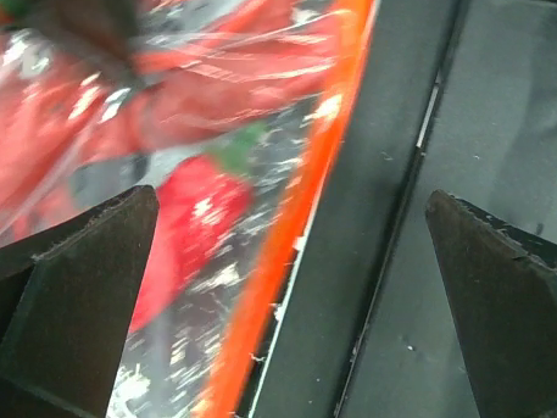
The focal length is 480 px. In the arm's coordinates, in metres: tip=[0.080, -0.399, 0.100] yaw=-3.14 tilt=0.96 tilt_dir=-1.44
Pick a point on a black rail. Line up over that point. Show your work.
Black rail: pixel (399, 212)
Going straight down, the gripper lands at: (327, 195)
Gap right in the picture ≈ 0.036 m
Gap up in the picture ≈ -0.008 m
Picture right, in the arm's axes = (cos(yaw), sin(yaw)) = (cos(-3.14), sin(-3.14)) = (-1.000, -0.002)
Picture up, in the arm's axes = (-sin(yaw), cos(yaw)) = (0.002, -1.000)
Move = gap right * picture right + gap up * picture up = 0.036 * (-1.000, -0.002) + (-0.008) * (0.002, -1.000) = (-0.036, 0.008) m
Target = tip + move = (0.080, -0.399) + (-0.036, 0.008) = (0.044, -0.391) m
Length of the move = sqrt((-0.036)^2 + 0.008^2) = 0.037 m
Lined up before moving (within 0.02 m)? 0.037 >= 0.02, so no
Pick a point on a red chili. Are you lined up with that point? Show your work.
Red chili: pixel (189, 217)
Going straight down, the gripper lands at: (327, 195)
Gap right in the picture ≈ -0.067 m
Gap up in the picture ≈ -0.012 m
Picture right, in the arm's axes = (cos(yaw), sin(yaw)) = (cos(-3.14), sin(-3.14)) = (-1.000, -0.002)
Picture up, in the arm's axes = (-sin(yaw), cos(yaw)) = (0.002, -1.000)
Move = gap right * picture right + gap up * picture up = -0.067 * (-1.000, -0.002) + (-0.012) * (0.002, -1.000) = (0.067, 0.012) m
Target = tip + move = (0.080, -0.399) + (0.067, 0.012) = (0.147, -0.387) m
Length of the move = sqrt(0.067^2 + 0.012^2) = 0.068 m
Lined up (within 0.02 m)? 0.068 >= 0.02, so no
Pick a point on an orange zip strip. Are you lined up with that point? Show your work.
Orange zip strip: pixel (316, 139)
Going straight down, the gripper lands at: (327, 195)
Gap right in the picture ≈ -0.005 m
Gap up in the picture ≈ 0.028 m
Picture right, in the arm's axes = (cos(yaw), sin(yaw)) = (cos(-3.14), sin(-3.14)) = (-1.000, -0.002)
Picture up, in the arm's axes = (-sin(yaw), cos(yaw)) = (0.002, -1.000)
Move = gap right * picture right + gap up * picture up = -0.005 * (-1.000, -0.002) + 0.028 * (0.002, -1.000) = (0.005, -0.028) m
Target = tip + move = (0.080, -0.399) + (0.005, -0.028) = (0.085, -0.427) m
Length of the move = sqrt(0.005^2 + (-0.028)^2) = 0.028 m
Lined up (within 0.02 m)? 0.028 >= 0.02, so no
